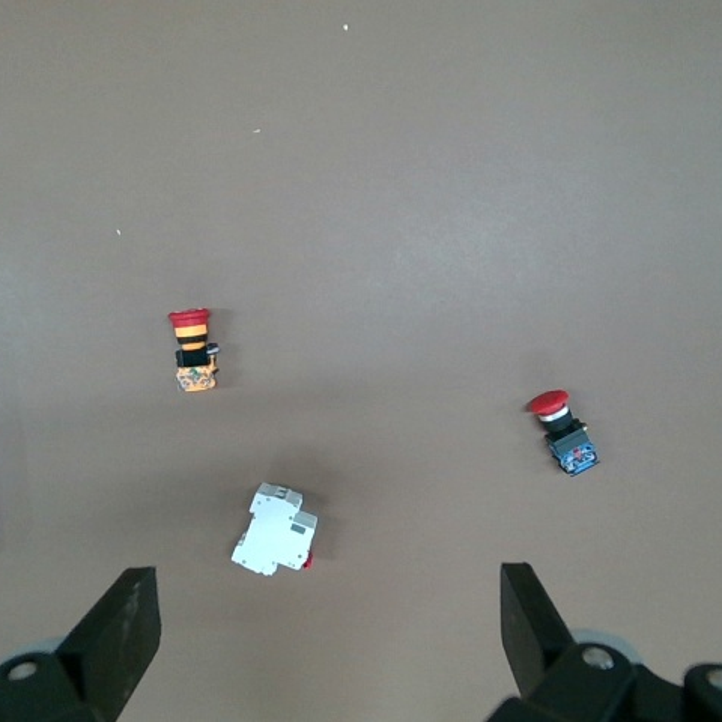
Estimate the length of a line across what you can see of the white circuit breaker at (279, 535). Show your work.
True size ≈ 8.4 cm
Edge pixels: (265, 574), (296, 492)
Size in pixels = sqrt((296 - 265)^2 + (574 - 492)^2) = 88 px
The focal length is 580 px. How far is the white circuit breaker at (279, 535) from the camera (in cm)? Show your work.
Distance = focal length * true size / size in pixels = 580 * 8.4 / 88 = 55.4 cm
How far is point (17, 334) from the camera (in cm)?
57.8
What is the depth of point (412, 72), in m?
0.550
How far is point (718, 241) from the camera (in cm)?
56.3
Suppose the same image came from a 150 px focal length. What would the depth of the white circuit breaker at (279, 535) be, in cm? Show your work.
Distance = focal length * true size / size in pixels = 150 * 8.4 / 88 = 14.3 cm
